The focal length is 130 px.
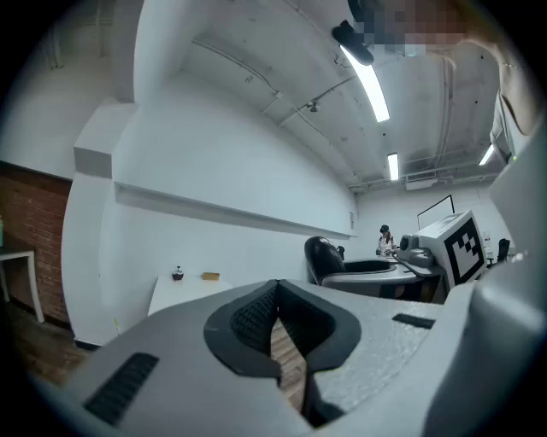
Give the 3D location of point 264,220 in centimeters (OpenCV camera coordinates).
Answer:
(-15.3, 5.1, 182.2)

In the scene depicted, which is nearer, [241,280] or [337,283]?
[337,283]

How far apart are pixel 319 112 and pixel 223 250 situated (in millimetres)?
2765

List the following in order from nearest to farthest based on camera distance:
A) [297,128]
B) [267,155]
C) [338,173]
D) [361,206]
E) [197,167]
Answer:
[197,167], [267,155], [297,128], [338,173], [361,206]

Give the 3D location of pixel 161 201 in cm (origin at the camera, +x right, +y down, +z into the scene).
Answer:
(-111.8, -15.8, 102.0)

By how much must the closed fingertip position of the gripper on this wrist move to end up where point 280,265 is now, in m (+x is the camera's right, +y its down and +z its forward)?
(0.076, 0.703, 1.810)

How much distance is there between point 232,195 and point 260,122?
1.362 meters

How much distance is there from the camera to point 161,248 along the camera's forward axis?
97.7 centimetres

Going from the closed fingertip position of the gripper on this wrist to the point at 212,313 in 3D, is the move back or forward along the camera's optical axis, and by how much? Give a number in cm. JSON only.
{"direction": "back", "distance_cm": 5.5}

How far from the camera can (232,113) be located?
146.9 cm

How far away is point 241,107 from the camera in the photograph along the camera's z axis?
1.573m

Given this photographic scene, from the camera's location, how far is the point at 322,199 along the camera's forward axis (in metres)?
2.725

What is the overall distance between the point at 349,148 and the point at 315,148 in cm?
90.7

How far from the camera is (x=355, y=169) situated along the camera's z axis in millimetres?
3440

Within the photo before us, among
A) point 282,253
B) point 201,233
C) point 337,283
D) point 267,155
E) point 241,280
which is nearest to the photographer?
point 337,283

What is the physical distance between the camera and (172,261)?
1.027m

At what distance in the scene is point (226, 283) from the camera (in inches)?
43.88

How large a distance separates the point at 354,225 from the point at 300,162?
10.277ft

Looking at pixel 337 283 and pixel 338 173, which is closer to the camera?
pixel 337 283

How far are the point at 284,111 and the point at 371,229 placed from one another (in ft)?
15.008

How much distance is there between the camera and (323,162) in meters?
3.043

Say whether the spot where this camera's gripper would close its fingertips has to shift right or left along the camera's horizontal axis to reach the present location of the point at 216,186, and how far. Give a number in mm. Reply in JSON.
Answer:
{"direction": "left", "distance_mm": 625}

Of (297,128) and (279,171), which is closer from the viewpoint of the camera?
(279,171)

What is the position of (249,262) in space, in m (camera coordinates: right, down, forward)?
(-0.334, 0.583, 1.582)

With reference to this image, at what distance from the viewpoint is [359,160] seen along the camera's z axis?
3018 millimetres

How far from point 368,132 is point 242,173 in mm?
2814

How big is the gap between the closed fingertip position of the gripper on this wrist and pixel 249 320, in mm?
51
